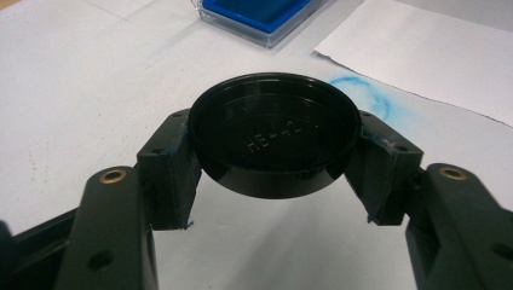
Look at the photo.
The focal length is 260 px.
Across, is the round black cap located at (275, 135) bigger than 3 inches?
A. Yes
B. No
B. No
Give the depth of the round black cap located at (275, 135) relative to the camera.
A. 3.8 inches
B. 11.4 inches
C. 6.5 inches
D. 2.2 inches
A. 3.8 inches
